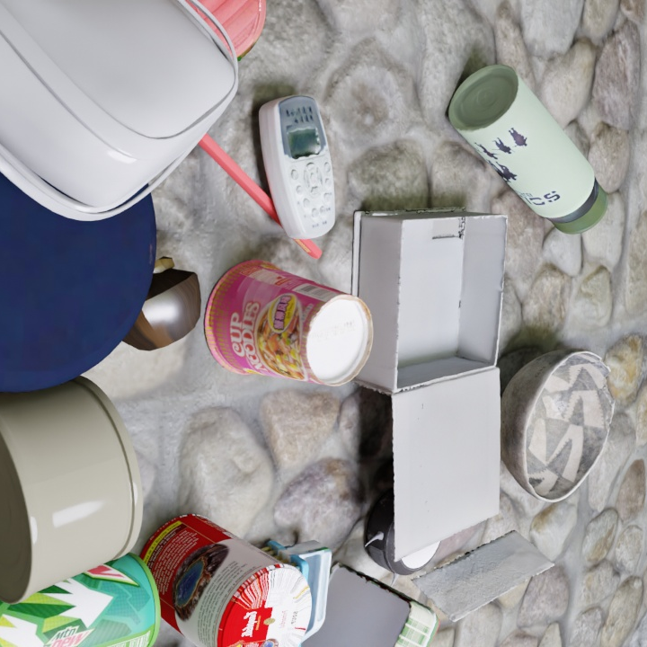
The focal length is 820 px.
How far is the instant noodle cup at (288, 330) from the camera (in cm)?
64.9
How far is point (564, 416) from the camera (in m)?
0.908
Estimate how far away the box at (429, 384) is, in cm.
80.1
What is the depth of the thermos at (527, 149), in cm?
86.0
